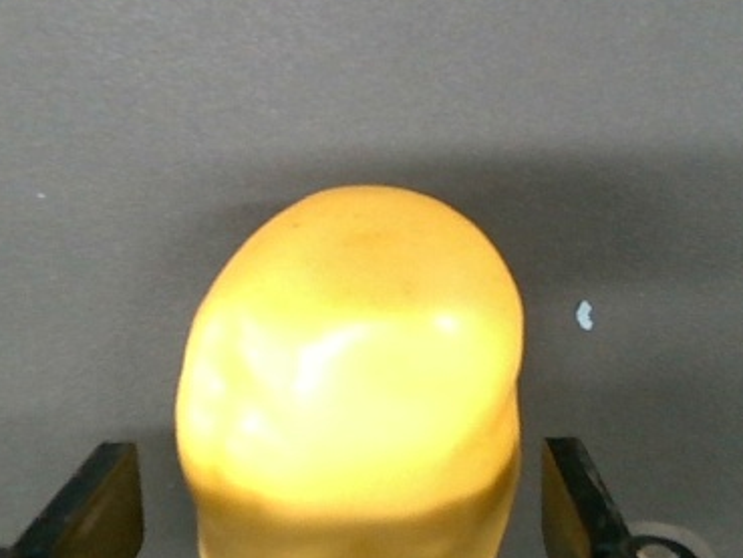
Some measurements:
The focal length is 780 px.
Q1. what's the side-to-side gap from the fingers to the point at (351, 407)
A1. Right by 3 mm.

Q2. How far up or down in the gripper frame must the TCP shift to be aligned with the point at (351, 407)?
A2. Up by 30 mm.

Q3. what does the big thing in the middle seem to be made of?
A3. it's hard to be sure, but it looks smooth and glossy, like plastic or the skin of a pepper.

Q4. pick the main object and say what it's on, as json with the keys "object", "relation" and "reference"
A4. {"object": "rounded yellow object", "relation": "on", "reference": "grey surface"}

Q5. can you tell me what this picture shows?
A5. a shiny, rounded yellow object on a plain grey surface, with the dark tips of a gripper on either side at the bottom.

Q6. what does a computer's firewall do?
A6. it filters network traffic and blocks connections that aren't allowed.

